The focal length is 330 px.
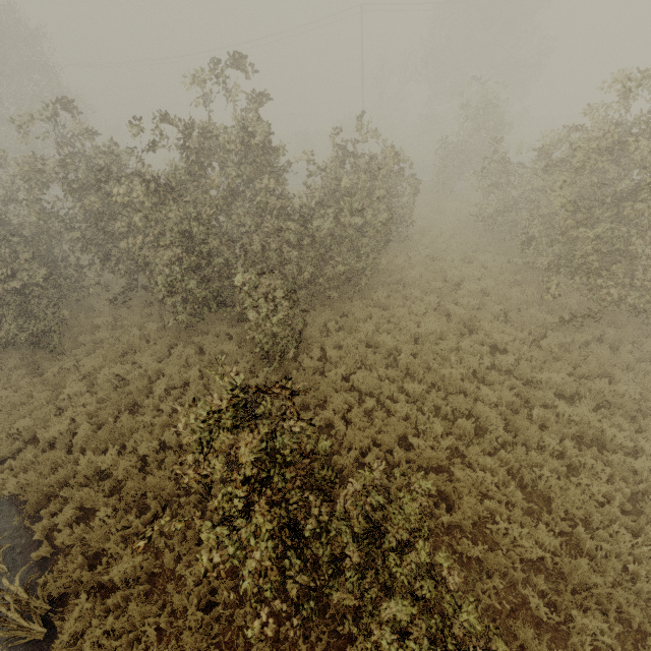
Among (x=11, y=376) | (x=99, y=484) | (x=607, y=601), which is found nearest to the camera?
(x=607, y=601)

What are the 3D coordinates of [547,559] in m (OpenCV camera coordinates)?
(3.76, 3.97, 5.51)

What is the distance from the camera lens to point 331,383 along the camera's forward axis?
9242 millimetres

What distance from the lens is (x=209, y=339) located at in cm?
1166

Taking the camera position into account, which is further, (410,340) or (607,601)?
(410,340)

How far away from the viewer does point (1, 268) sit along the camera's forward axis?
10.4 meters

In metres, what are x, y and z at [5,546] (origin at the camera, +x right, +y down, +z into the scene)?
(-6.30, 4.35, 6.41)

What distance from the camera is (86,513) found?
7.25 metres

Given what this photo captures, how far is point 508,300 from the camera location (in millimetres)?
11484

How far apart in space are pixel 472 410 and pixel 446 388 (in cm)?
104

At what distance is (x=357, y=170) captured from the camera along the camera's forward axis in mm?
12750

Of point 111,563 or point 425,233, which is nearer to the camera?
point 111,563

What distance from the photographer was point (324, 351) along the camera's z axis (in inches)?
425

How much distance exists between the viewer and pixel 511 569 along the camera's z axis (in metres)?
5.51

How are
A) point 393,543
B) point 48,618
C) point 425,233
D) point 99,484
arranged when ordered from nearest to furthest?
point 393,543 → point 48,618 → point 99,484 → point 425,233

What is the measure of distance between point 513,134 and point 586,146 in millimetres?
33610

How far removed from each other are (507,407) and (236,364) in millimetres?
7857

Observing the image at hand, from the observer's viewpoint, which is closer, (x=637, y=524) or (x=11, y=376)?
(x=637, y=524)

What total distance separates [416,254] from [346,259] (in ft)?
12.6

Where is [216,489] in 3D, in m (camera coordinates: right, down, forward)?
(-2.39, 3.58, 7.10)

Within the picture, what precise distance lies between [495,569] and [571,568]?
1.16m

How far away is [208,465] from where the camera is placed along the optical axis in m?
3.91
